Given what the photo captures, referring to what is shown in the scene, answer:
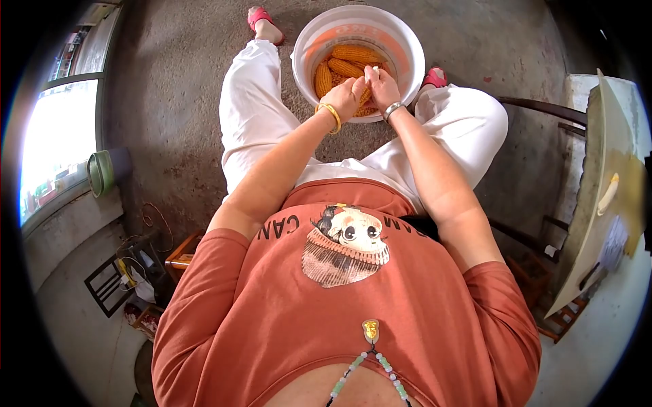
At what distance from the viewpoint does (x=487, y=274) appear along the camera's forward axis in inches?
7.71

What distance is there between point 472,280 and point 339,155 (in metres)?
0.689

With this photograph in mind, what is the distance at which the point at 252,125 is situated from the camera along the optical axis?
0.377 metres

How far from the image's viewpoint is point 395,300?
16.9 centimetres

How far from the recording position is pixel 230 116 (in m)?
0.372

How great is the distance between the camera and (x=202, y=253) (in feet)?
0.686

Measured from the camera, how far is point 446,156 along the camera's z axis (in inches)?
12.61

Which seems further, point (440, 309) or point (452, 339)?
point (440, 309)

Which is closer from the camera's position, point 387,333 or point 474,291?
point 387,333

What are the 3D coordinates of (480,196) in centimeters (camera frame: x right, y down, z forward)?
(73.2, -4.9, 91.0)

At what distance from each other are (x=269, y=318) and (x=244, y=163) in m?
0.332

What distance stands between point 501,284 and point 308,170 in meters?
0.352

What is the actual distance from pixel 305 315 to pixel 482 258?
0.228 metres

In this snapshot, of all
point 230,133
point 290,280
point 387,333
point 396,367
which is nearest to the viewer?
point 396,367

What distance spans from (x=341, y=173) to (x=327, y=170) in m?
0.027

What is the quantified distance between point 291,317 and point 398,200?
0.820 ft

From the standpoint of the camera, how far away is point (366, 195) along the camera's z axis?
1.053 feet

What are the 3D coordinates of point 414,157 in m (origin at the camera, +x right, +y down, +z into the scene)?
(0.130, -0.085, 0.342)

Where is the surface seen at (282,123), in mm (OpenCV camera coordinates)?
(-126, -181, 419)

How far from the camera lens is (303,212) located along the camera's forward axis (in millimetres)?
263

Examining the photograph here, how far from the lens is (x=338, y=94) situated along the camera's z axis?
1.115 ft

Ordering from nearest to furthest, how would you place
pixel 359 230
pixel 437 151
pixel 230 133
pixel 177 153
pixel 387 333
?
1. pixel 387 333
2. pixel 359 230
3. pixel 437 151
4. pixel 230 133
5. pixel 177 153

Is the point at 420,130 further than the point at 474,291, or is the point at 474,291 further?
the point at 420,130
